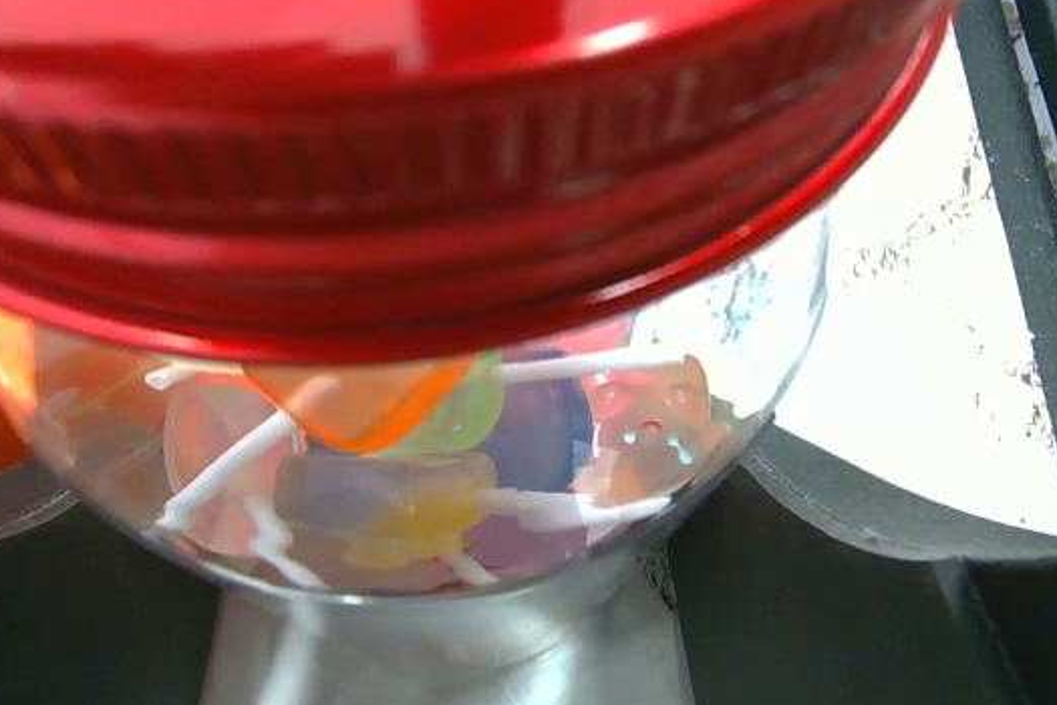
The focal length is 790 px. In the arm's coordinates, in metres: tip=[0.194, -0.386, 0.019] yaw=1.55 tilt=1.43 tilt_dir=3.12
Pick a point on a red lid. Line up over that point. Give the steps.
Red lid: pixel (327, 71)
Where the gripper would land: (458, 381)
Error right in the picture: about 0.001 m
Error up in the picture: about -0.033 m (measured parallel to the ground, though from here the point appears above the landing spot)
Picture right, in the arm's axes = (cos(yaw), sin(yaw)) = (cos(1.55), sin(1.55)) = (0.021, 1.000)
Picture up, in the arm's axes = (-sin(yaw), cos(yaw)) = (-1.000, 0.021)
Move = error right * picture right + error up * picture up = 0.001 * (0.021, 1.000) + (-0.033) * (-1.000, 0.021) = (0.033, 0.000) m
Target = tip + move = (0.194, -0.386) + (0.033, 0.000) = (0.227, -0.386) m
Distance to move = sqrt(0.033^2 + 0.000^2) = 0.033 m
Lined up before moving (within 0.02 m)? 0.033 >= 0.02, so no
